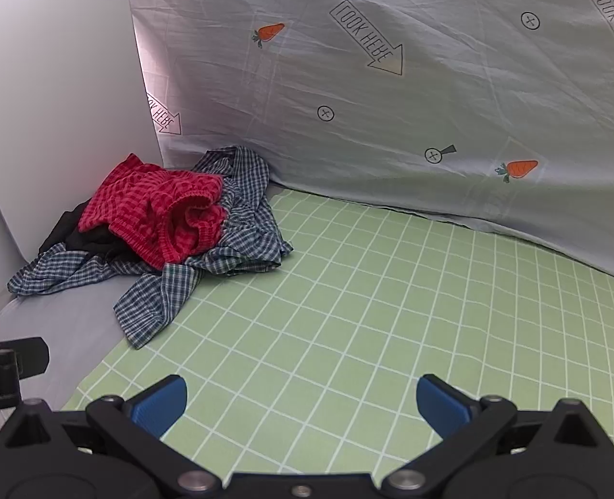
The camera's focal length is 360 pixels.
What's the range from the camera to the surface at [61, 291]?
459 mm
From the camera, how far is the blue-and-white plaid shirt at pixel [153, 304]?
421 mm
From the camera's point of view, is the pale printed sheet at pixel [442, 99] more than 1000 mm away? True or false?
false
More than 1000 mm between the camera and the crumpled red checked garment at pixel [163, 210]? True or false?
false
What's the depth of the black garment at pixel [81, 239] in this frame?
503 mm
Depth to the green grid-pattern cloth at pixel [394, 316], please.
402 mm
